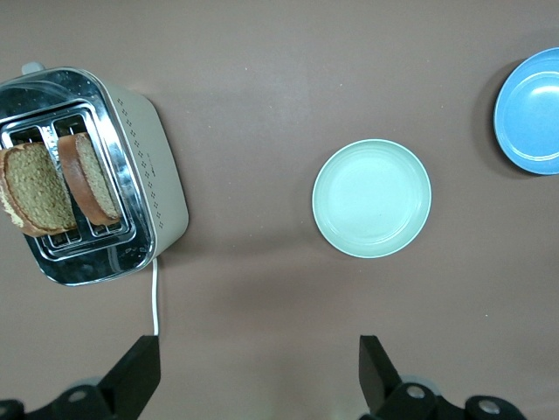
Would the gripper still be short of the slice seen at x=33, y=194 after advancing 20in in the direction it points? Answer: no
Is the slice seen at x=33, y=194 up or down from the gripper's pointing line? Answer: up
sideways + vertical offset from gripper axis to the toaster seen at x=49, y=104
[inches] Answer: left by 9.9in, up by 6.5in
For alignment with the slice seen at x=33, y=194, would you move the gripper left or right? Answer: left
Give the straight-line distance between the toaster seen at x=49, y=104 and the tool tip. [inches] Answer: 14.7in
